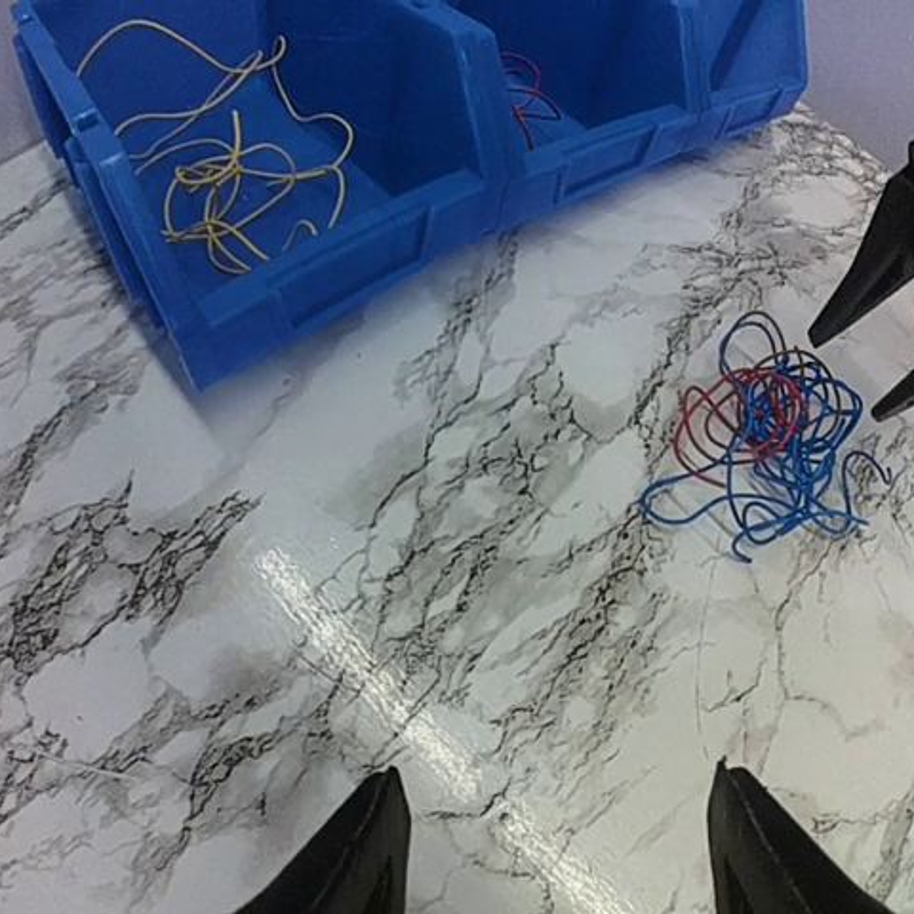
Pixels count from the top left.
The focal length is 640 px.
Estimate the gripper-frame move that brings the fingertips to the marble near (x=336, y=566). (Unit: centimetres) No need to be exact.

The TCP reaches the marble near (x=336, y=566) after a tool-frame translation of 8 cm left, 4 cm down and 13 cm forward.

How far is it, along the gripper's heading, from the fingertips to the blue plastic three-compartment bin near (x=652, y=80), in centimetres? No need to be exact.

Still 33 cm.

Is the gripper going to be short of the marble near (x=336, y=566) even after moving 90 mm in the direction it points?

Yep

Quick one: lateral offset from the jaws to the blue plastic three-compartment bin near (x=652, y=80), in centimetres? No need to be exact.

6 cm right to line up with the blue plastic three-compartment bin near (x=652, y=80).

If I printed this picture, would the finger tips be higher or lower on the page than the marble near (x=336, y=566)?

In the picture, the finger tips appear lower than the marble near (x=336, y=566).

